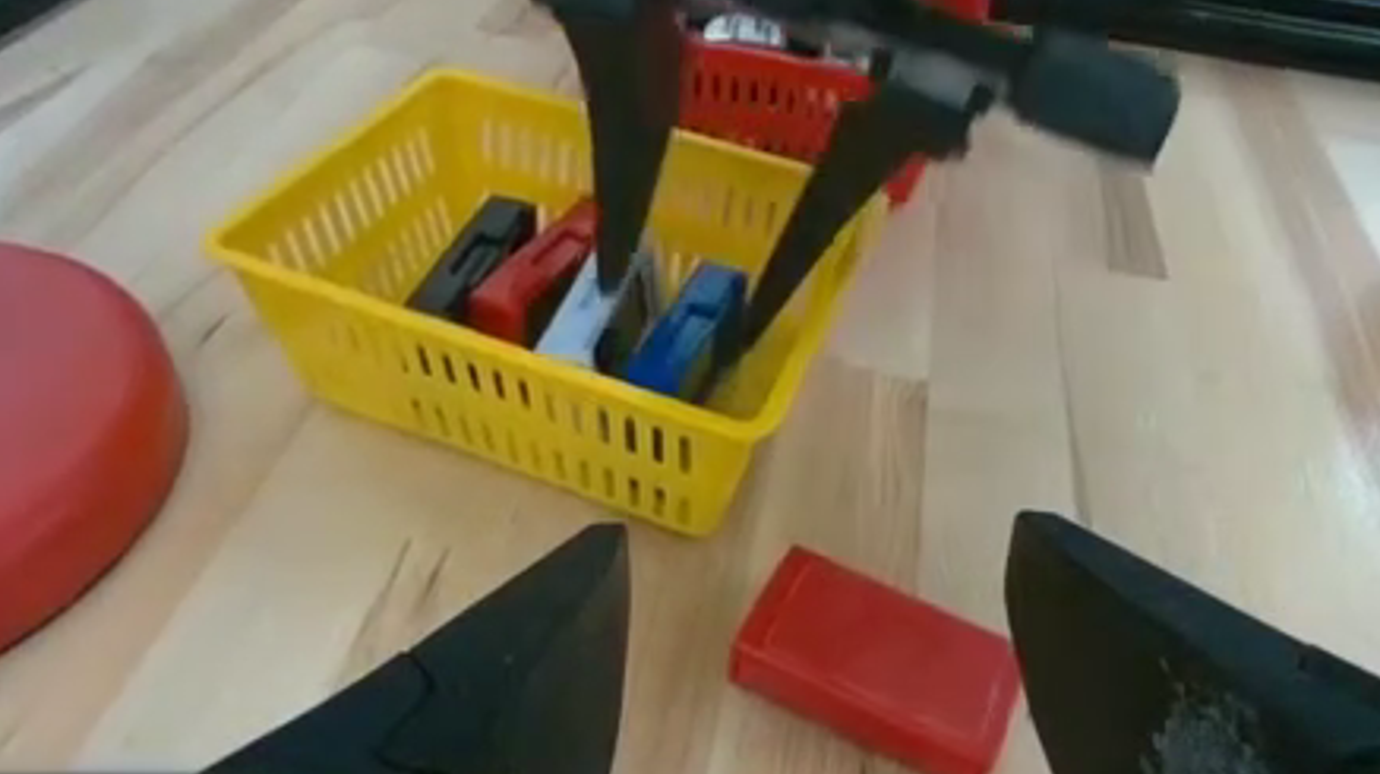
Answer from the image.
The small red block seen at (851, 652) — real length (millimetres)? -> 61
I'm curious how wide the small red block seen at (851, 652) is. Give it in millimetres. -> 36
